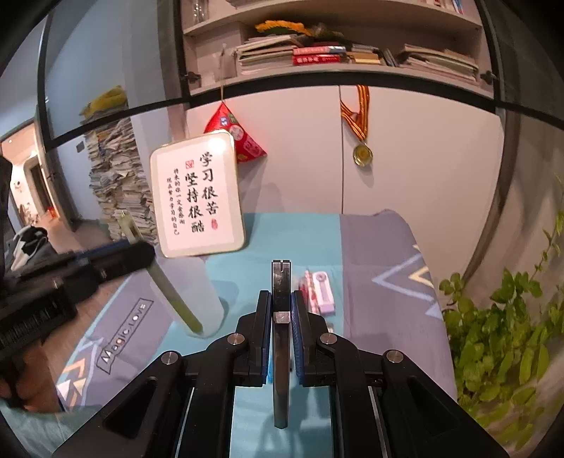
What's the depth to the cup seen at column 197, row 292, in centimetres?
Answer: 23.1 cm
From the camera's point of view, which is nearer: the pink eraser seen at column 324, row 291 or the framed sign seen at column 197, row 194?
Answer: the pink eraser
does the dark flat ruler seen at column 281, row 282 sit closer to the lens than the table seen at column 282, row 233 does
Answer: yep
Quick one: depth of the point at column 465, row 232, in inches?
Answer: 21.3 in
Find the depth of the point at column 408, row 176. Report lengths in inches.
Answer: 20.8 in
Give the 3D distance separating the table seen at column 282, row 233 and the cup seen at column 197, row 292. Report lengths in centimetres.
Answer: 25.5 cm
